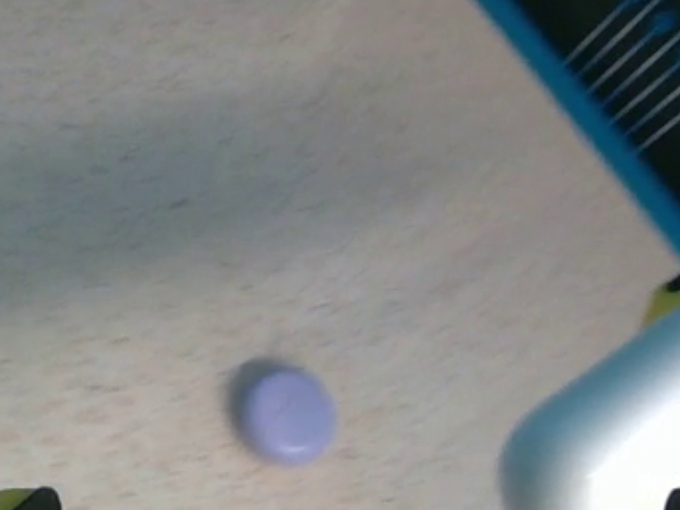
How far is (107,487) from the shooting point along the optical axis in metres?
0.338

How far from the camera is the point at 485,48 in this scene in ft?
2.218

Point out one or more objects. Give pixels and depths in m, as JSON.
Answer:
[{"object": "disc", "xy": [287, 414], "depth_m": 0.375}, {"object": "case", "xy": [645, 449], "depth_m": 0.126}]

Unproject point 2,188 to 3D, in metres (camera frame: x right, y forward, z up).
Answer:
(-0.169, 0.388, 0.033)

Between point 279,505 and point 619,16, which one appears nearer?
point 279,505

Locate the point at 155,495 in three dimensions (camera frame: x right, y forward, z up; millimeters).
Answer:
(-83, 346, -107)

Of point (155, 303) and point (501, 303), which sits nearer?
point (155, 303)

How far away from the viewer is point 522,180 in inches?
23.59

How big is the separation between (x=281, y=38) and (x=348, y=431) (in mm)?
291

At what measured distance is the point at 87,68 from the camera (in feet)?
1.490

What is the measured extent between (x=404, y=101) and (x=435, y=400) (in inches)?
9.43

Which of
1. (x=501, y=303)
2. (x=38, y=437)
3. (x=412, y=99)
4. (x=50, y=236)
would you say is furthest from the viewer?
(x=412, y=99)

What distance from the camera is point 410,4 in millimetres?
655

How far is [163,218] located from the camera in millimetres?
424

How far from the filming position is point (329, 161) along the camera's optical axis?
0.509 metres

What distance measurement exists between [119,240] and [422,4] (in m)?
0.381

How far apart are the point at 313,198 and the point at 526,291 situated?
166 millimetres

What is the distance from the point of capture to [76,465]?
0.336 metres
